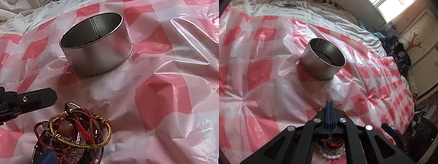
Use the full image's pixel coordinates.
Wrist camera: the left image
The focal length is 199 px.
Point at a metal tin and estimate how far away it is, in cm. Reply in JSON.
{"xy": [95, 49], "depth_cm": 24.1}
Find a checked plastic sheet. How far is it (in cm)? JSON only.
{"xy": [201, 105], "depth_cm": 17.4}
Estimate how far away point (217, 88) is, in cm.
19.1
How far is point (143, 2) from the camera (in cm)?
37.1
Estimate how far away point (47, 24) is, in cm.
42.6
